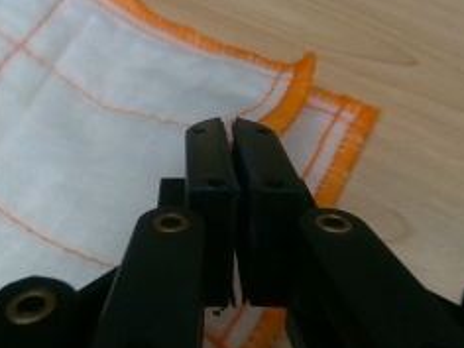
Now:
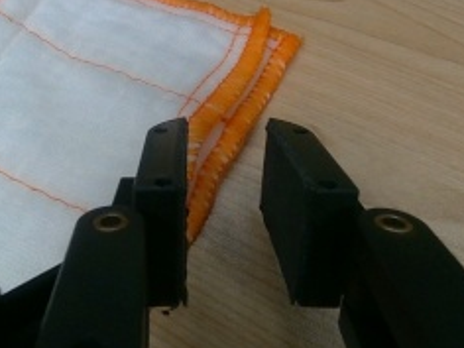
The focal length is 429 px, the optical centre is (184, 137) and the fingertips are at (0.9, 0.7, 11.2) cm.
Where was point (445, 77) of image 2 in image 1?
out of view
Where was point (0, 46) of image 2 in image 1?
[31, 90]
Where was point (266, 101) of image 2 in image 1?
[344, 181]
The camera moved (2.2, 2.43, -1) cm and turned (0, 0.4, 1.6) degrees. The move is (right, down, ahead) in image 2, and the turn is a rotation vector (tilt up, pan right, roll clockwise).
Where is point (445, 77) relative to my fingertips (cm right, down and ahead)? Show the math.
In image 1: out of view, so can't triangulate
Estimated depth ≈ 14.7 cm
Right of the camera = (x - centre x) × depth / focal length = (445 - 184) × 14.7 / 429 = 8.9 cm
Down from the camera = (y - centre y) × depth / focal length = (77 - 137) × 14.7 / 429 = -2.1 cm
From the fingertips = (right, down, depth) - fingertips = (8.9, -2.1, 14.7) - (0.9, 0.7, 11.2) = (8.0, -2.8, 3.5) cm
Between the fingers? no
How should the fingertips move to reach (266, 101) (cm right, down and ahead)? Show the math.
In image 1: (344, 181)
Lens distortion: small
Corrected for the turn = (344, 181) rotated by (0, -0.4, -1.6) degrees = (342, 176)
Parallax in x = 342 - 266 = 76 px
Pixels from centre = 342 - 184 = 158 px
Depth = (focal length × move right - pixels from centre × move ahead) / parallax = (429 × 2.2 - 158 × (-1)) / 76 = (943.8 - (-158)) / 76 = 1101.8 / 76 = 14.5 cm
Right of the camera = (x - centre x) × depth / focal length = (266 - 184) × 14.5 / 429 = 2.8 cm
Down from the camera = (y - centre y) × depth / focal length = (101 - 137) × 14.5 / 429 = -1.2 cm
From the fingertips = (right, down, depth) - fingertips = (2.8, -1.2, 14.5) - (0.9, 0.7, 11.2) = (1.9, -1.9, 3.3) cm
Between the fingers? no
